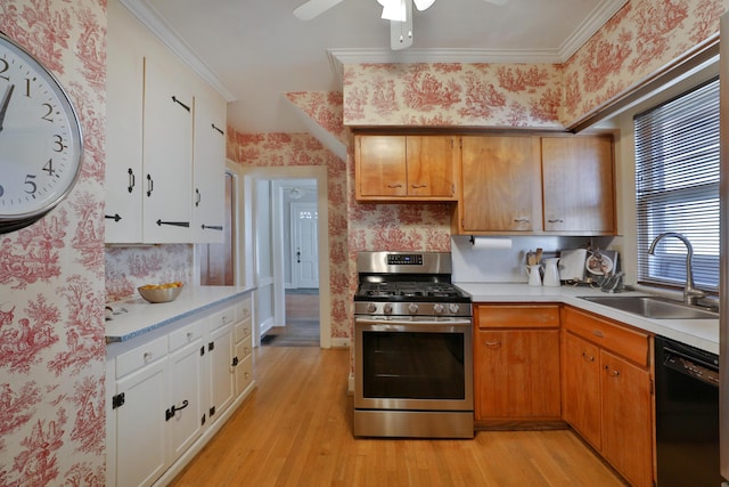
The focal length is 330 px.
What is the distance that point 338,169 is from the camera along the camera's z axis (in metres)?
3.76

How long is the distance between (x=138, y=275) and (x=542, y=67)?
10.6ft

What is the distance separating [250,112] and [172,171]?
1.45m

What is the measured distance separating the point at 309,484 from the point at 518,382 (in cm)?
139

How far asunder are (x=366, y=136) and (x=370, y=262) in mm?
981

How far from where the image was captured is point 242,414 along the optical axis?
2.39 m

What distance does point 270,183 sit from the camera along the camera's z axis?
4.82m

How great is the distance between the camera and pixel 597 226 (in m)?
2.41

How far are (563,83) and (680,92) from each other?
69cm

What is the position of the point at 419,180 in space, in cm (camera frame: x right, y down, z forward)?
(41, -46, 243)

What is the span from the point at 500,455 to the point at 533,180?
1.84 metres

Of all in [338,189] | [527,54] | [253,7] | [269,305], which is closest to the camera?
[253,7]

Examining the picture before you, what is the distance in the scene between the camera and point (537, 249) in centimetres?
263

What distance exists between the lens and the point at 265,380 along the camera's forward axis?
2998 millimetres

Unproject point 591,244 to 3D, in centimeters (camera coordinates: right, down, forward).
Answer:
(182, 1, 264)

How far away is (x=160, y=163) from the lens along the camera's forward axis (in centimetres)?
202

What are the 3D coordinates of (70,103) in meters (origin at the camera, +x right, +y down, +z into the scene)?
(-1.00, -0.48, 1.12)

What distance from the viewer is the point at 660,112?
6.74ft

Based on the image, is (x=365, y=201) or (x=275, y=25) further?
(x=365, y=201)

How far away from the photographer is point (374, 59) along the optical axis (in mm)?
2369

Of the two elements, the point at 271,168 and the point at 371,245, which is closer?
the point at 371,245

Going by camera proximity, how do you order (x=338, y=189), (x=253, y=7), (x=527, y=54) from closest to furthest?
1. (x=253, y=7)
2. (x=527, y=54)
3. (x=338, y=189)
